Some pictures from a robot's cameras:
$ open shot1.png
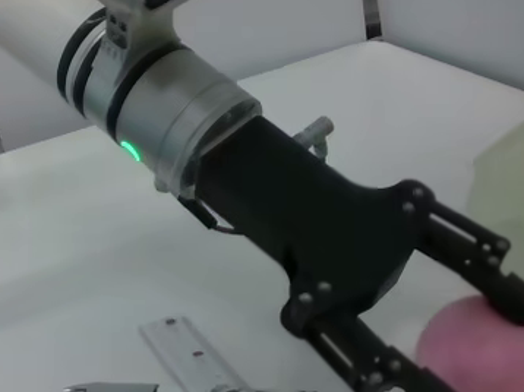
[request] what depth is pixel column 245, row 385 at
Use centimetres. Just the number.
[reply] 45.5
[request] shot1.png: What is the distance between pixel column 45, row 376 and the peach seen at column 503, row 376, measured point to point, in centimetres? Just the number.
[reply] 25.5
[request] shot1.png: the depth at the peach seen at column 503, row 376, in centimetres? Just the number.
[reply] 36.9
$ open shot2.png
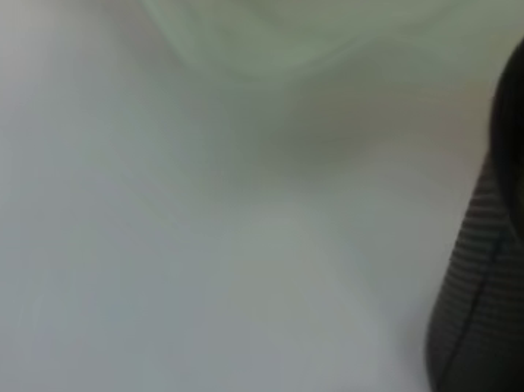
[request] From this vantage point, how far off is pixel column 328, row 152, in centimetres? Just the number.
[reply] 27.8
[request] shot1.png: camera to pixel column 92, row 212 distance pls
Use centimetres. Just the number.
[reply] 68.8
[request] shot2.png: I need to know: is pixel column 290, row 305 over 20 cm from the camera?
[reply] Yes
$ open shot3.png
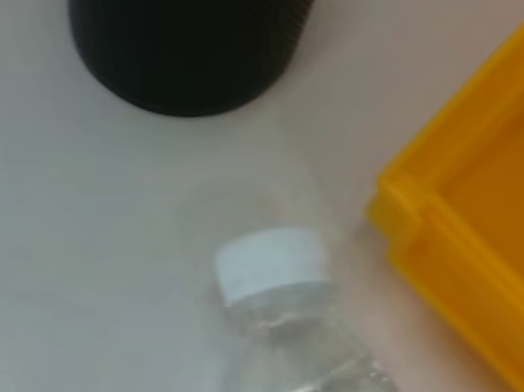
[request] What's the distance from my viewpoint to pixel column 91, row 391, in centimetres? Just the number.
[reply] 25.9
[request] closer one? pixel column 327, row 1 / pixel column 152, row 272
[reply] pixel column 152, row 272
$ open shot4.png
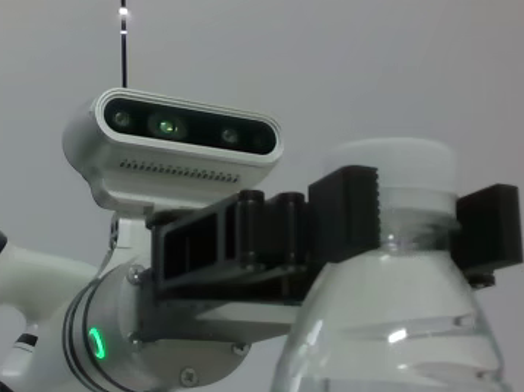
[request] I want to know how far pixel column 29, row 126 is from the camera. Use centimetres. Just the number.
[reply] 77.7
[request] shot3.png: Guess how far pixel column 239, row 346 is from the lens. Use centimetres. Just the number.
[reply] 27.0
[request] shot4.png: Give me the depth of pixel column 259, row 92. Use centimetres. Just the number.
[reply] 82.3
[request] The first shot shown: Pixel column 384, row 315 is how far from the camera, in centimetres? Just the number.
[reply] 49.5
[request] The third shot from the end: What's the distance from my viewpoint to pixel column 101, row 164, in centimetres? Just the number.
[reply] 28.0
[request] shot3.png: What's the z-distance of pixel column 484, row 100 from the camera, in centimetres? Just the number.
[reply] 24.0
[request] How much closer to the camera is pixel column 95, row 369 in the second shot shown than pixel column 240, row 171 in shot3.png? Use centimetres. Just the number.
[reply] 4.6
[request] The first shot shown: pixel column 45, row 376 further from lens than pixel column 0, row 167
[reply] No
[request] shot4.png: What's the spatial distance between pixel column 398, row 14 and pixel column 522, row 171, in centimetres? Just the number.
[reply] 19.1
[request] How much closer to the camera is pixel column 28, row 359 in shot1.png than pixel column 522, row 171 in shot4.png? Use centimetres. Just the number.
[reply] 36.0
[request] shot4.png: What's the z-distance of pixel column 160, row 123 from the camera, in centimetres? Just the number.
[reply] 36.1
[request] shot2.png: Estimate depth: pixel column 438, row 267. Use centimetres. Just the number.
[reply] 25.7
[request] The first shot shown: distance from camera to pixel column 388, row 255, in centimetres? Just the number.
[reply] 36.5
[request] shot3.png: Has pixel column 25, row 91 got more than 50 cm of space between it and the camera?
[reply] No
